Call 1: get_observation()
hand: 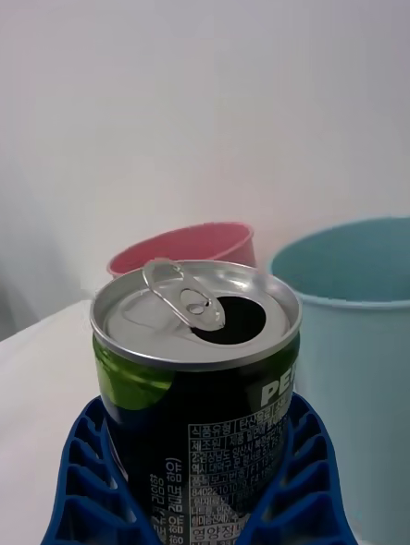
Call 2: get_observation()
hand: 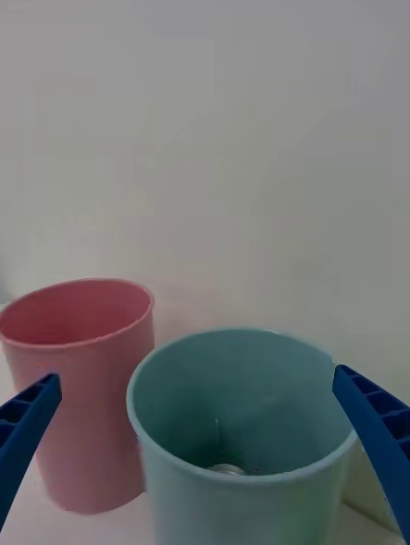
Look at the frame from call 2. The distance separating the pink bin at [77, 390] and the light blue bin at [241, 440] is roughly 0.175 meters.
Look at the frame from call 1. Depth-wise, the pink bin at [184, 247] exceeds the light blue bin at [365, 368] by 0.267 meters.
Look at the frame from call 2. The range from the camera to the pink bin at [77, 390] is 0.340 meters.
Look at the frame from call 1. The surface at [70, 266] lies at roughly 0.953 meters from the camera.
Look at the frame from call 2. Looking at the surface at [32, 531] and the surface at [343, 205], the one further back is the surface at [32, 531].
